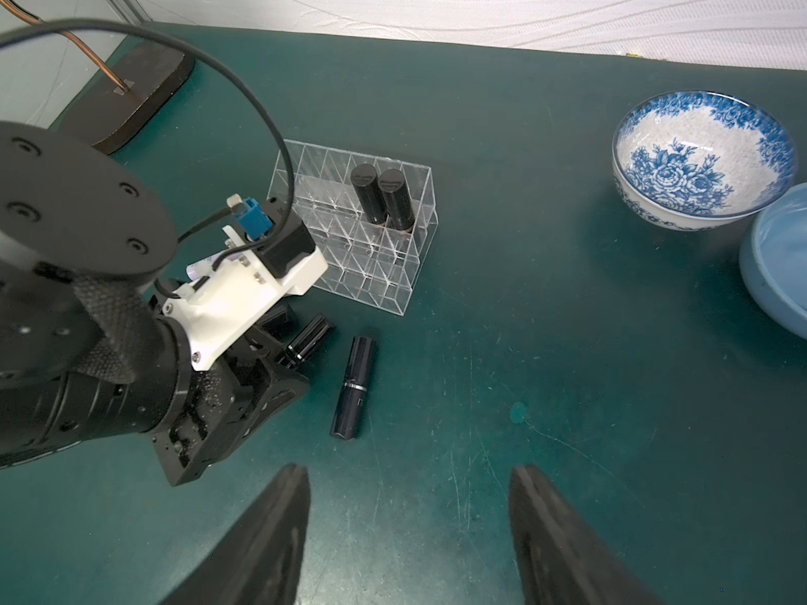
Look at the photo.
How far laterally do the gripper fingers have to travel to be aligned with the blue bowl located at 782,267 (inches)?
11.5 in to the right to line up with the blue bowl located at 782,267.

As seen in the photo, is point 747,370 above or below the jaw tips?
Point 747,370 appears above the jaw tips in the photo.

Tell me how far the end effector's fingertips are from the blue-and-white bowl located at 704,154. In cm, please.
My estimate: 36.7 cm.

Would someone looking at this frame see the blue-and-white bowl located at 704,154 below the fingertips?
Nope.

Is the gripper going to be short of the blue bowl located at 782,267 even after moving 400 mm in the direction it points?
nope

